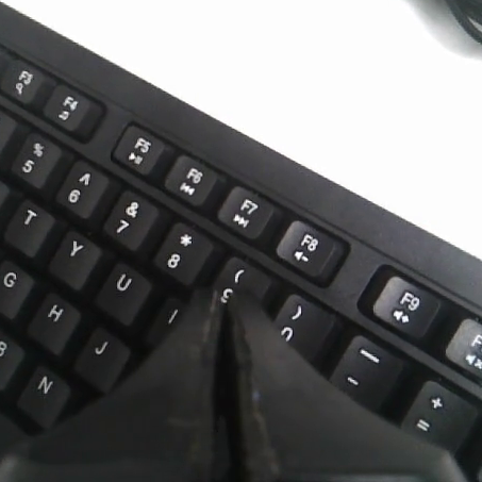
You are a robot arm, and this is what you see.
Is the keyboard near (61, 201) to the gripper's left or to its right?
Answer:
Left, judging by the image.
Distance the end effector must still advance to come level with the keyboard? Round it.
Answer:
Roughly 0.05 m.
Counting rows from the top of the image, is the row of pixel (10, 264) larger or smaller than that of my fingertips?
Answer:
The row number is smaller for pixel (10, 264).
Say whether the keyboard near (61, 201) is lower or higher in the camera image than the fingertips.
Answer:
In the camera image, the keyboard near (61, 201) appears higher than the fingertips.
